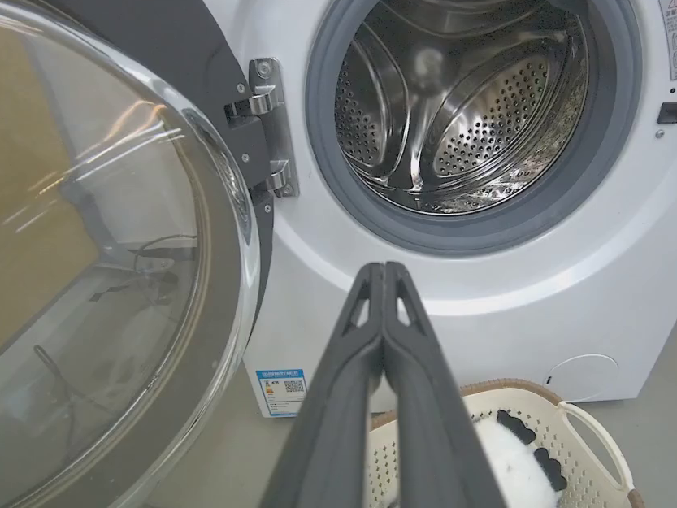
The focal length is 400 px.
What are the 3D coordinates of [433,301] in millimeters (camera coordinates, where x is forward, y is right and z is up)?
(508, 122, -62)

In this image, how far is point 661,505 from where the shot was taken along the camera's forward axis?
18.52 inches

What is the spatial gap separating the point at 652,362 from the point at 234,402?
68.3 centimetres

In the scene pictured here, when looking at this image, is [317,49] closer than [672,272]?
Yes

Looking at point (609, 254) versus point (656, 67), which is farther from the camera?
point (609, 254)

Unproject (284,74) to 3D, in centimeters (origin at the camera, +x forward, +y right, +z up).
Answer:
(38.8, -5.2, 17.2)

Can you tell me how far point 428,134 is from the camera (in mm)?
761

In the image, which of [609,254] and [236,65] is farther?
[609,254]

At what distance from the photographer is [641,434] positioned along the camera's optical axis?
557 millimetres

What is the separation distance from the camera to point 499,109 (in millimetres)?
669

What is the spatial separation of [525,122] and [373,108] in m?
0.28

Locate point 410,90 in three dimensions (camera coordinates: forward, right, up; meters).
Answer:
(0.726, 0.131, 0.304)

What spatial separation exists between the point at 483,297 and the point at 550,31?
44.6 cm

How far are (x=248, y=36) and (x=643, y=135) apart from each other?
410 millimetres

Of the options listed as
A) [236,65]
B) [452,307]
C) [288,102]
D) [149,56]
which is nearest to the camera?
[149,56]

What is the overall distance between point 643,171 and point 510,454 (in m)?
0.36

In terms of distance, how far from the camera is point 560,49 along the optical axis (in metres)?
0.59

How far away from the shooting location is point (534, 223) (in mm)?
443

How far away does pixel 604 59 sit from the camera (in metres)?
0.35

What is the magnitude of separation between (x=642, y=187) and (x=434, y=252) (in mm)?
250

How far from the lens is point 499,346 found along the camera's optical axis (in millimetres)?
527

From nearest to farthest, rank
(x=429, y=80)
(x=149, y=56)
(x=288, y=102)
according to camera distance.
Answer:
(x=149, y=56), (x=288, y=102), (x=429, y=80)

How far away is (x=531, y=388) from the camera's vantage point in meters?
0.49
